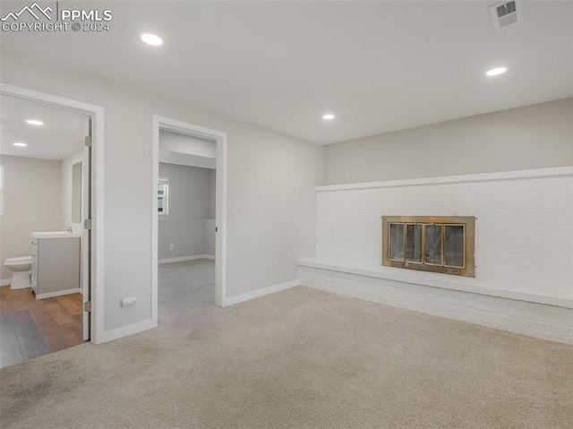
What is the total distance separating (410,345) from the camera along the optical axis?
8.54 ft

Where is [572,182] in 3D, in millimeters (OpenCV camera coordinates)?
(2885, -325, 2873)

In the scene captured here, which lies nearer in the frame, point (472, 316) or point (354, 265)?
point (472, 316)

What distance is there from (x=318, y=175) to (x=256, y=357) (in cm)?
336

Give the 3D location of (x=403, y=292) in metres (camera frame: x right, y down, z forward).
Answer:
(1.49, 0.99, 3.63)

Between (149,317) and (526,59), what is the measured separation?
408 centimetres

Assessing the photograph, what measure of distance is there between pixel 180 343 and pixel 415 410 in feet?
6.40

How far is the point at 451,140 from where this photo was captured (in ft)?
12.1

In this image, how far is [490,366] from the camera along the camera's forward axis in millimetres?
2232

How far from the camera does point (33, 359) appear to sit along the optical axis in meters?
2.32

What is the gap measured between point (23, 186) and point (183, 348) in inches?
196

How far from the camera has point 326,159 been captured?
5.11 meters

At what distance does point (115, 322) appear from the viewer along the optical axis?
267 centimetres

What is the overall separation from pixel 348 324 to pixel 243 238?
1690 millimetres

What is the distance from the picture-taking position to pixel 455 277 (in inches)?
137

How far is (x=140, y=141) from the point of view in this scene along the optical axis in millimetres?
2828

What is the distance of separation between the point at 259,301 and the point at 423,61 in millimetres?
3202

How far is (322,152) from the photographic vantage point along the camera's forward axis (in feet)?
16.8

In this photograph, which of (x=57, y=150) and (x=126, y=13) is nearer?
(x=126, y=13)

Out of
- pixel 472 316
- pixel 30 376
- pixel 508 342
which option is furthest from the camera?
pixel 472 316

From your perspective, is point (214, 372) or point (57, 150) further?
point (57, 150)

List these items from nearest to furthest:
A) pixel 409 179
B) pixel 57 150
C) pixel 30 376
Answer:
pixel 30 376
pixel 409 179
pixel 57 150

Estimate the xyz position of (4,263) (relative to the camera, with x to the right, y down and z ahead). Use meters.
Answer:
(-4.49, 0.78, 4.54)
